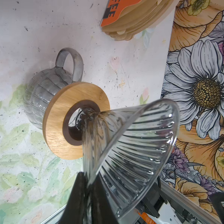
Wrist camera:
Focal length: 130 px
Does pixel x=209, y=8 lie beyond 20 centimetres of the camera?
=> Yes.
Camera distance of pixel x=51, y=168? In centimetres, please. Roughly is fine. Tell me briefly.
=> Pixel x=51, y=168 is at a depth of 27 centimetres.
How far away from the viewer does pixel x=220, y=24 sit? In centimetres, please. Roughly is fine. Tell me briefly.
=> Looking through the camera, pixel x=220, y=24 is about 46 centimetres away.
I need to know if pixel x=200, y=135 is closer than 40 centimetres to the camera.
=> No.
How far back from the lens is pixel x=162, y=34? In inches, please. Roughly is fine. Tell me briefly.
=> Pixel x=162, y=34 sits 18 inches from the camera.
